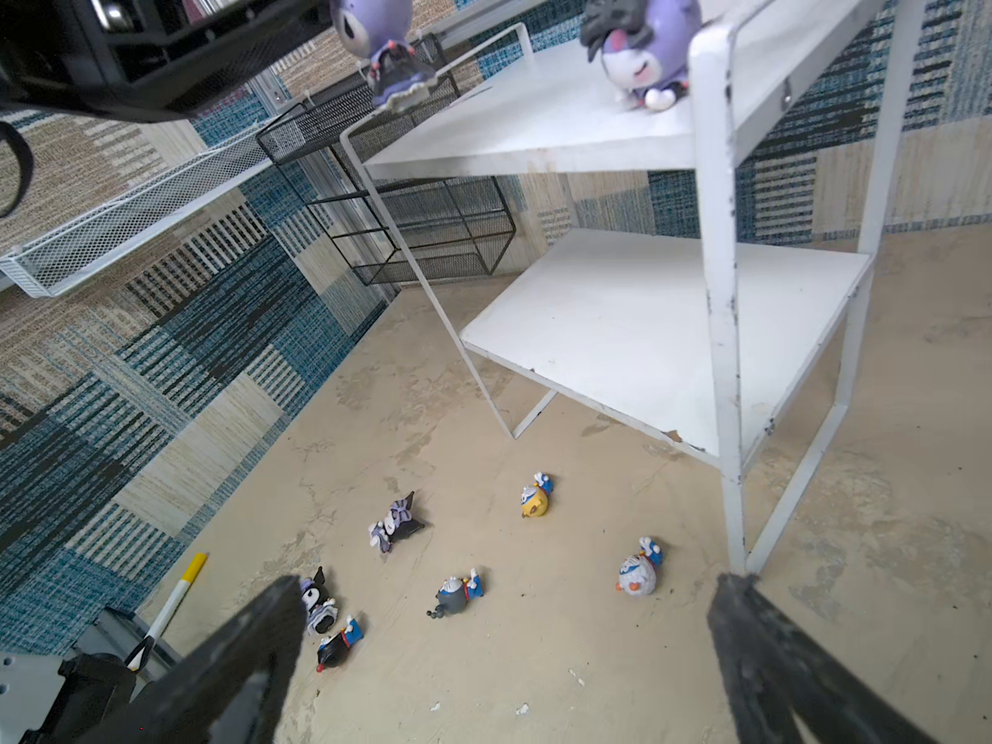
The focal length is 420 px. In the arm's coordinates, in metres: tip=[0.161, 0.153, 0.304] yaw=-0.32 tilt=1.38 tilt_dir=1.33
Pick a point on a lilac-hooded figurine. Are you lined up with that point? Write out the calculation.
Lilac-hooded figurine: at (638, 35)
Going straight down, the gripper lands: below the image
Gap right in the image ≈ 0.076 m
Gap up in the image ≈ 0.134 m
Image right, in the arm's axes = (cos(yaw), sin(yaw)) = (cos(-0.32), sin(-0.32)) = (0.949, -0.315)
Image up, in the arm's axes = (-sin(yaw), cos(yaw)) = (0.315, 0.949)
Move = gap right × image right + gap up × image up = 0.076 × (0.949, -0.315) + 0.134 × (0.315, 0.949) = (0.114, 0.103) m
Goal = tip + move = (0.161, 0.153) + (0.114, 0.103) = (0.275, 0.256) m
Length of the move = √(0.114² + 0.103²) = 0.154 m
Lined up (within 0.02 m)? 0.154 ≥ 0.02, so no
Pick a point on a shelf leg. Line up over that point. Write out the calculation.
Shelf leg: at (762, 551)
Going straight down, the gripper lands: below the image
Gap right in the image ≈ 0.112 m
Gap up in the image ≈ 0.136 m
Image right, in the arm's axes = (cos(yaw), sin(yaw)) = (cos(-0.32), sin(-0.32)) = (0.949, -0.315)
Image up, in the arm's axes = (-sin(yaw), cos(yaw)) = (0.315, 0.949)
Move = gap right × image right + gap up × image up = 0.112 × (0.949, -0.315) + 0.136 × (0.315, 0.949) = (0.149, 0.094) m
Goal = tip + move = (0.161, 0.153) + (0.149, 0.094) = (0.310, 0.247) m
Length of the move = √(0.149² + 0.094²) = 0.176 m
Lined up to begin with (within 0.02 m)? 0.176 ≥ 0.02, so no
